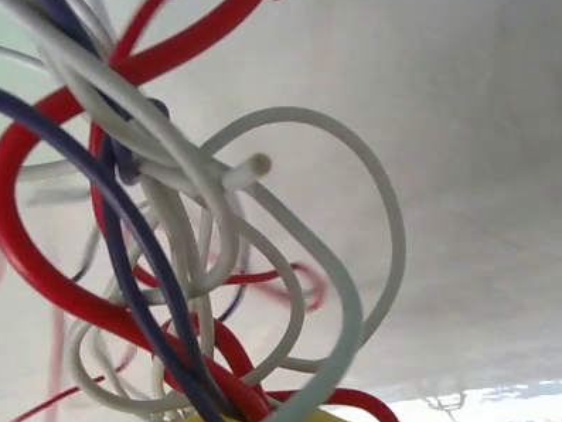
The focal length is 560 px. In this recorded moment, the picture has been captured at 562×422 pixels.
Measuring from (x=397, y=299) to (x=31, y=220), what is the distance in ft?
0.519

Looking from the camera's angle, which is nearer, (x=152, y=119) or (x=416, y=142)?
(x=152, y=119)

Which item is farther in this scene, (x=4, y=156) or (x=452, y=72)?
(x=452, y=72)

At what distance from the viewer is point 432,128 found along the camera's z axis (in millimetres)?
145

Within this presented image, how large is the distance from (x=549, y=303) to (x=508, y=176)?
0.033 m

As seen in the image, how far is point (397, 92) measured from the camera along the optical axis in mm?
148

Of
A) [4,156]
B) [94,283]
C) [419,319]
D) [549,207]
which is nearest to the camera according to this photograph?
[4,156]

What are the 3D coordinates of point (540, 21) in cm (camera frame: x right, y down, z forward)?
(5.9, -4.3, 13.0)

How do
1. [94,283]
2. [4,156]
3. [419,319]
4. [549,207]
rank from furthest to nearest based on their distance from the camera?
[94,283] > [419,319] > [549,207] > [4,156]

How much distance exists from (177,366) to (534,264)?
100 millimetres

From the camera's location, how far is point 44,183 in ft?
0.734

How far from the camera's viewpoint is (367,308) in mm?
163

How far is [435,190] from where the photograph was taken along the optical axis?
5.82 inches

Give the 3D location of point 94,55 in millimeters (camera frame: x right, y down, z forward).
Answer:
(-22, -19, 67)

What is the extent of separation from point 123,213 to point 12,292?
207 millimetres

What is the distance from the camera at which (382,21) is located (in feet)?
0.483

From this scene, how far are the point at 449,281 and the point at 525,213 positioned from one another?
26mm

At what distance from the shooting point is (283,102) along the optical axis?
165mm

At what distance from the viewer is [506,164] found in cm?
13.8

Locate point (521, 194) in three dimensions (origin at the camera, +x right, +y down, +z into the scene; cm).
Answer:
(5.9, -0.4, 13.7)

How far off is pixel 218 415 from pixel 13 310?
209 millimetres

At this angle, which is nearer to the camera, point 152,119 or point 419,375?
point 152,119

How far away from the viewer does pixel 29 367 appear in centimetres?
25.2
